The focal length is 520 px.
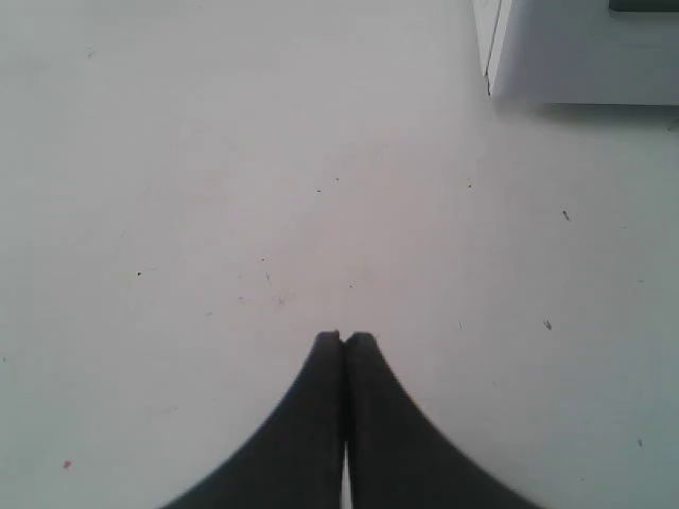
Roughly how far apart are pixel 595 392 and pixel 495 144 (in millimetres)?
174

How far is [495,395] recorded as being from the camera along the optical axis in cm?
22.9

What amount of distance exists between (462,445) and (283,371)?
0.083m

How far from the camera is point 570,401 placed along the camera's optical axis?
22.7cm

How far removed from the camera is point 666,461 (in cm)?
20.9

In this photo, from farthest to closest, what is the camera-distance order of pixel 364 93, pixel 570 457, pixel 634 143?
pixel 364 93, pixel 634 143, pixel 570 457

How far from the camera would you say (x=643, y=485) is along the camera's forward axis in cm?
20.3

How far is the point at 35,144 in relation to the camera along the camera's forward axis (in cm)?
36.1

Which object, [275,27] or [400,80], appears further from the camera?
[275,27]

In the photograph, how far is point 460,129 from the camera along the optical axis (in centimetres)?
35.9

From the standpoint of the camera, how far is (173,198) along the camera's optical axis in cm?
32.0

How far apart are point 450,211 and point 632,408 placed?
0.440 feet

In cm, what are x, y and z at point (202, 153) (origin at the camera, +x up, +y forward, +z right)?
(5.2, 35.0, -9.1)

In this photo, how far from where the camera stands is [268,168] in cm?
33.8

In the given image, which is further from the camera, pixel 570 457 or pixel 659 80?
pixel 659 80

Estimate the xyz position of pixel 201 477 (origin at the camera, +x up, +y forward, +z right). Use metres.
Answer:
(-0.099, 0.211, -0.055)

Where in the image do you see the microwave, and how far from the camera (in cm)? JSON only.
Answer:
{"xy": [579, 54], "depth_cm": 30.8}

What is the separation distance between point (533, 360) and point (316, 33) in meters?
0.337
